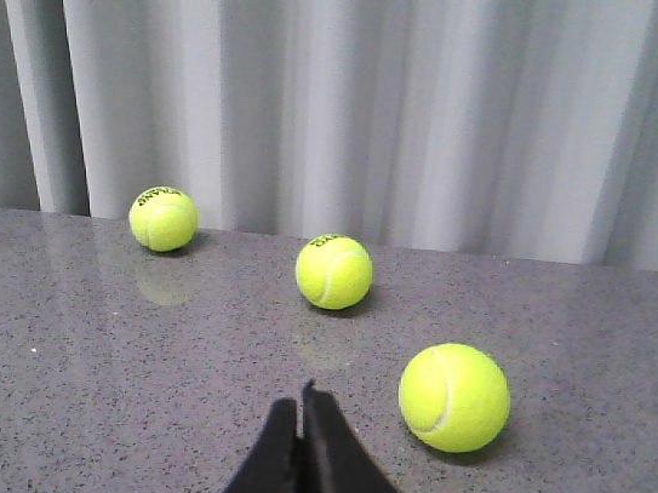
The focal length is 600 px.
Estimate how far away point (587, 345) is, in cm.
49.8
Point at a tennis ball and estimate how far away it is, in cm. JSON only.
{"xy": [455, 394], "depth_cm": 35.0}
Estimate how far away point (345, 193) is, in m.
0.661
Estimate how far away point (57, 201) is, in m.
0.718
